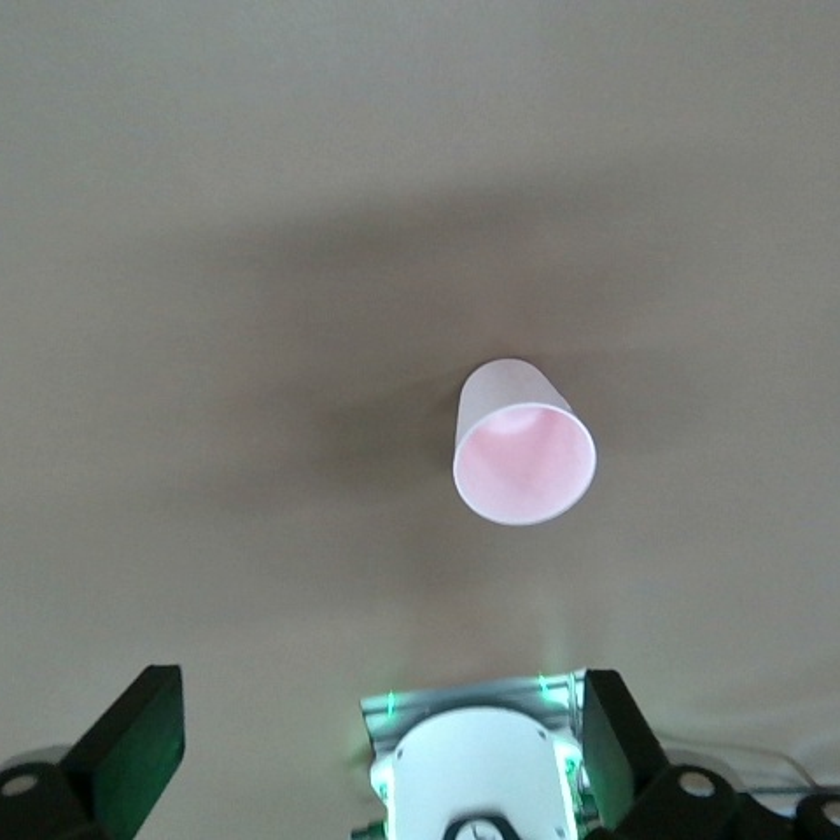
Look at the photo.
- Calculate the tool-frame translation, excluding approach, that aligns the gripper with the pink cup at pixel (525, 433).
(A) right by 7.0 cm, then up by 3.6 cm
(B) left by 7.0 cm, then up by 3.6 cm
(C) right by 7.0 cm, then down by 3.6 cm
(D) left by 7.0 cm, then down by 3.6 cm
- A
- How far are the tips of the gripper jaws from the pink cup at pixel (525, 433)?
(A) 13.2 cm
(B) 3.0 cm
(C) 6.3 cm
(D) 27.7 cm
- D
